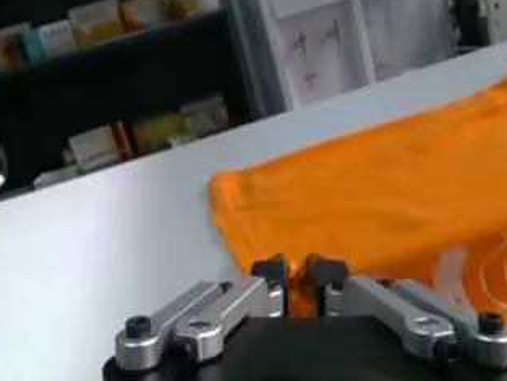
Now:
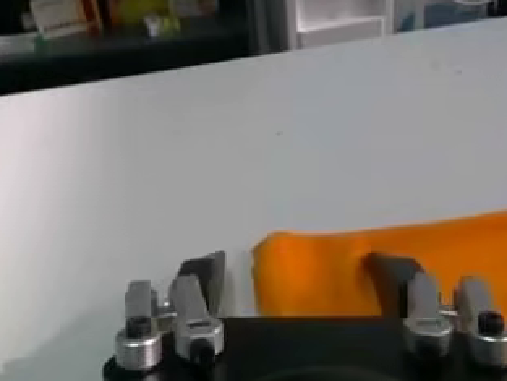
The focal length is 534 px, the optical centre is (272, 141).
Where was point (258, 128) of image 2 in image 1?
[259, 159]
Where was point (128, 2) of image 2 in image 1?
[151, 126]
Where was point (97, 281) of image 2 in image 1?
[173, 241]
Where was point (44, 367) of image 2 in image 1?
[152, 276]
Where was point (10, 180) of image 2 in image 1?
[107, 213]
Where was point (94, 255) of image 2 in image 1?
[168, 232]
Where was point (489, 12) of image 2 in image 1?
hidden
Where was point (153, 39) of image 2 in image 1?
hidden
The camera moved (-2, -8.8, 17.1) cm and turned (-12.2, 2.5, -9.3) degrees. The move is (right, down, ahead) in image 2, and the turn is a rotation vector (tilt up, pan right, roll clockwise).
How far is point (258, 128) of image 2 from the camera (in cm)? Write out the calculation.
Same point in image 1: (259, 159)
Lens distortion: small
Corrected for the turn = (259, 159) rotated by (12.2, -2.5, 9.3) degrees = (242, 40)
Disparity in y = 40 - 128 = -88 px
Pixels from centre = 40 - 141 = -101 px
Depth = (focal length · move down - pixels from centre · move ahead) / disparity = (534 · (-8.8) - (-101) · 17.1) / (-88) = (-4699.2 - (-1727.1)) / (-88) = -2972.1 / (-88) = 33.8 cm
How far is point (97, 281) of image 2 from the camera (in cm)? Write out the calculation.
Same point in image 1: (173, 241)
Lens distortion: small
Corrected for the turn = (173, 241) rotated by (12.2, -2.5, 9.3) degrees = (145, 108)
Disparity in y = 108 - 281 = -173 px
Pixels from centre = 108 - 141 = -33 px
Depth = (focal length · move down - pixels from centre · move ahead) / disparity = (534 · (-8.8) - (-33) · 17.1) / (-173) = (-4699.2 - (-564.3)) / (-173) = -4134.9 / (-173) = 23.9 cm
